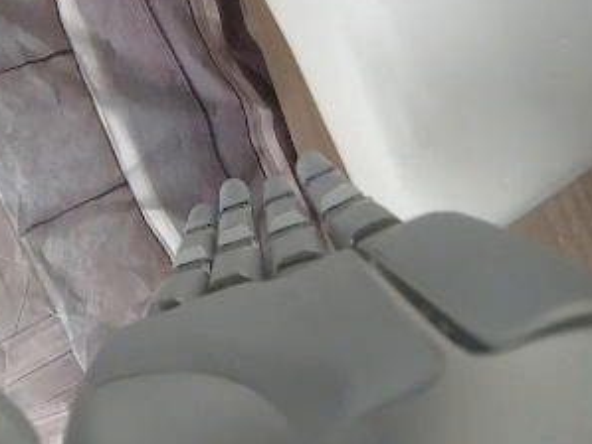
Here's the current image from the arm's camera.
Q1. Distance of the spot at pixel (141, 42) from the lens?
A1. That's 525 mm.

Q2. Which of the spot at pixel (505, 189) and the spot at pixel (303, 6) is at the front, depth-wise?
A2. The spot at pixel (505, 189), by the look of it.

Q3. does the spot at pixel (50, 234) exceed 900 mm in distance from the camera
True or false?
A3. false

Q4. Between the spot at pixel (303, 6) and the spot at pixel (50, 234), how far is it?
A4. About 392 mm.

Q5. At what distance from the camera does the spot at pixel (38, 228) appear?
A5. The camera is 496 mm from the spot at pixel (38, 228).

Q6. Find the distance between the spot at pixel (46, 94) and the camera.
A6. Somewhere near 471 mm.

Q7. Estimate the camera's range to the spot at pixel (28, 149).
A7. Looks like 467 mm.

